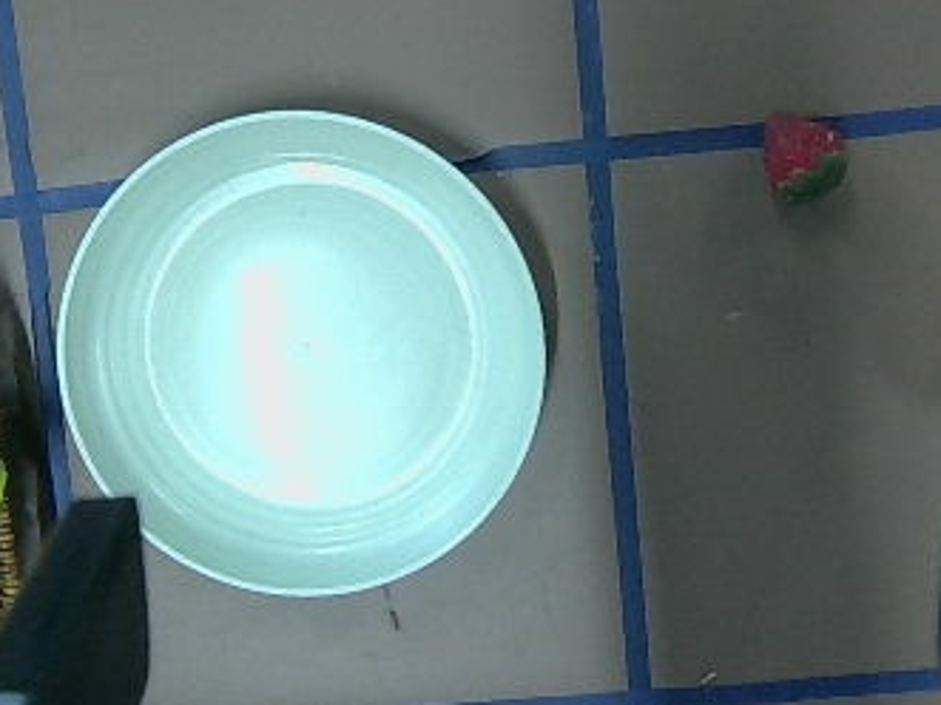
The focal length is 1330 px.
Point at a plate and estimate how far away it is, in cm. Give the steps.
Pixel: (299, 316)
Edge pixels: (58, 352), (544, 352)
Span in pixels = 544 − 58 = 486 px
Physical span ≈ 19.6 cm
Depth = focal length × physical span ÷ span in pixels = 1330 × 19.6 ÷ 486 = 53.6 cm
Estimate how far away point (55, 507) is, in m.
0.565
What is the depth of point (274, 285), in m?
0.549
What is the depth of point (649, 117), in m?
0.545
